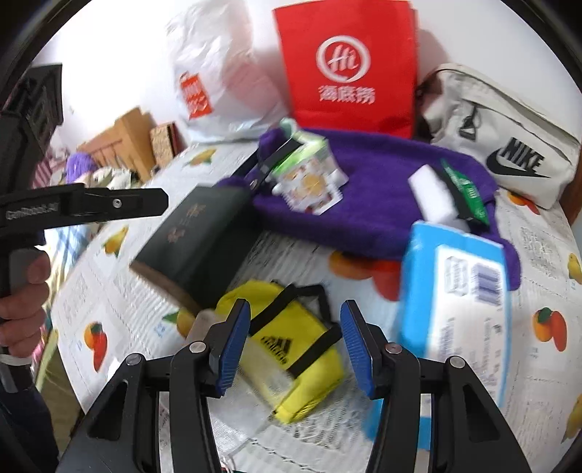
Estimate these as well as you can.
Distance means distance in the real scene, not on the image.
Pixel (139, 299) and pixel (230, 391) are 6.2in apart.
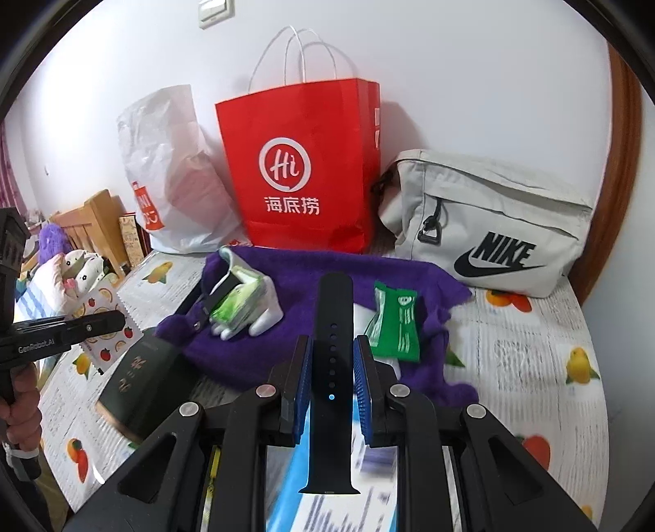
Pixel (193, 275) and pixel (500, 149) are 23.2in apart.
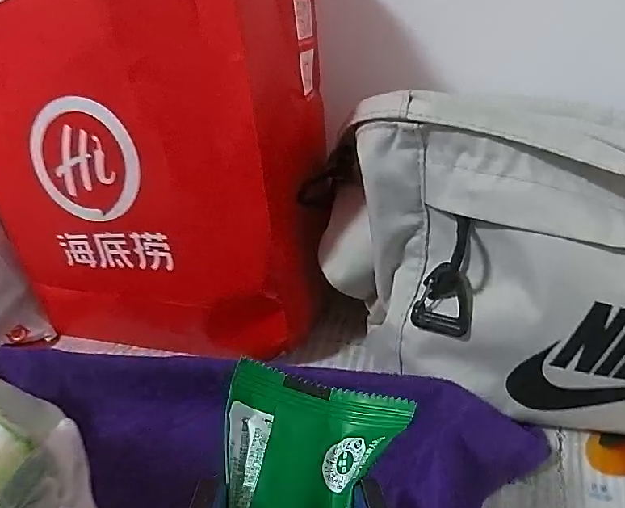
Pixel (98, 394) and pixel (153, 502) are 3.6in apart.
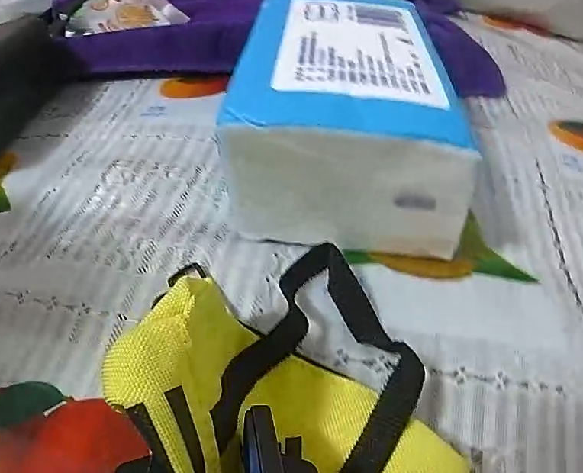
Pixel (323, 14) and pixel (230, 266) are 5.4in apart.
